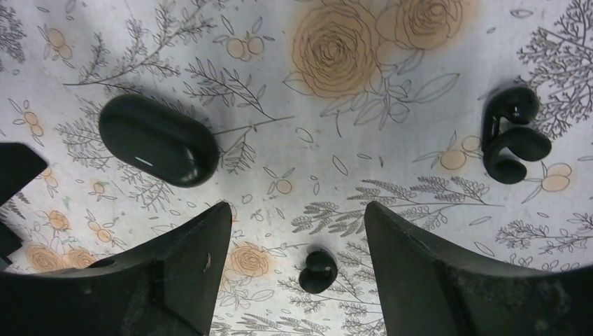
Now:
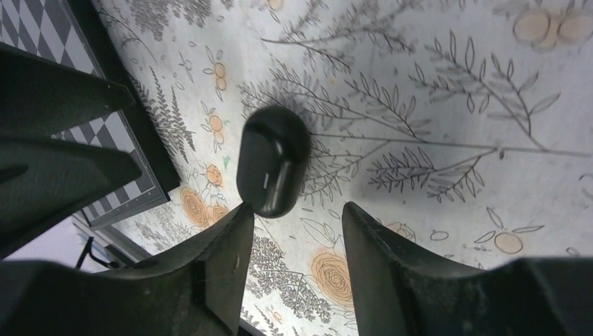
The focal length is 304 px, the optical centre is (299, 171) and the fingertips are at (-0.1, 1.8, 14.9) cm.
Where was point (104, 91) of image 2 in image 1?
out of view
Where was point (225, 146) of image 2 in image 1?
[61, 188]
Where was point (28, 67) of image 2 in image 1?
out of view
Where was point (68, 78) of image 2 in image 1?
out of view
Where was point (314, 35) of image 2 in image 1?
[107, 74]
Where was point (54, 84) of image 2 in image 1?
out of view
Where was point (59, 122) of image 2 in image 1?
out of view
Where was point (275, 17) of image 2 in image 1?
[70, 65]
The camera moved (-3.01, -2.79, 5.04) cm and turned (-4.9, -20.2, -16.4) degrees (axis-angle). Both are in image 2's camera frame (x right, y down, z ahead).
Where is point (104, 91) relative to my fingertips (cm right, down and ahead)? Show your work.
Same point in image 1: out of view, so can't triangulate
Depth by eye ≈ 18.1 cm
Right of the camera ≈ -11.8 cm
Down from the camera ≈ -4.8 cm
Offset = (right, down, depth) - fingertips = (-11.8, -4.8, 18.1) - (-0.1, 1.8, 14.9) = (-11.7, -6.6, 3.2) cm
Between the fingers? no
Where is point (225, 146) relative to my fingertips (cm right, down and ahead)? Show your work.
Same point in image 1: (61, 188)
Lens distortion: small
Corrected for the turn = (61, 188) rotated by (4.9, 20.2, 16.4) degrees = (206, 118)
Disparity in y = 118 - 146 = -28 px
Pixels from centre = 118 - 171 = -53 px
Depth = (focal length * move down - pixels from centre * move ahead) / disparity = (304 * (-2.79) - (-53) * 5.04) / (-28) = (-848.16 - (-267.12)) / (-28) = -581.04 / (-28) = 20.8 cm
Right of the camera = (x - centre x) * depth / focal length = (225 - 299) * 20.8 / 304 = -5.1 cm
Down from the camera = (y - centre y) * depth / focal length = (146 - 171) * 20.8 / 304 = -1.7 cm
Offset = (right, down, depth) - fingertips = (-5.1, -1.7, 20.8) - (-0.1, 1.8, 14.9) = (-5.0, -3.5, 5.9) cm
Between the fingers? no
